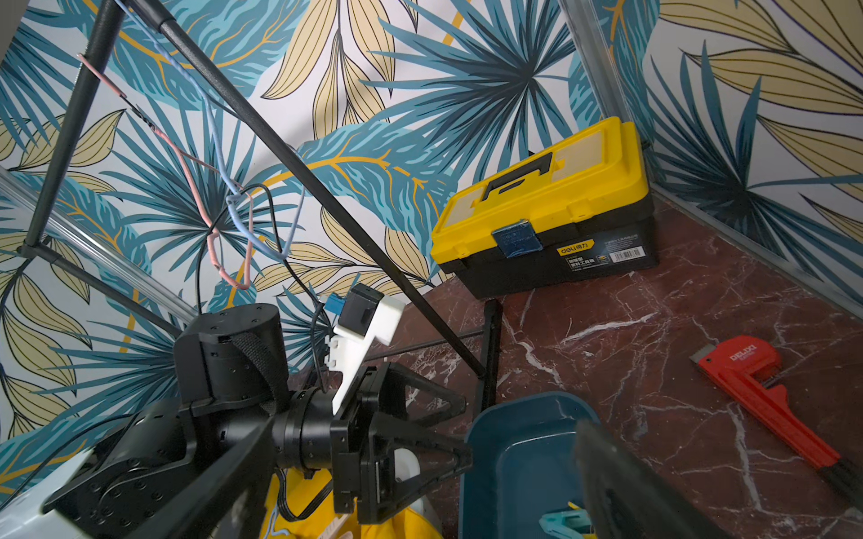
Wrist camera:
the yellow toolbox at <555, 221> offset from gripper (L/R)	19.0 centimetres to the right
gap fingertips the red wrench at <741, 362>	38.2 centimetres
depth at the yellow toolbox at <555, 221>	44.4 centimetres
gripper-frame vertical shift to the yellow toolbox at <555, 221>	5.7 centimetres down
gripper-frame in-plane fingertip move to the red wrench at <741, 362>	31.7 centimetres to the right and 12.9 centimetres down
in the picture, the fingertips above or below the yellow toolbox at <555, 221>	below
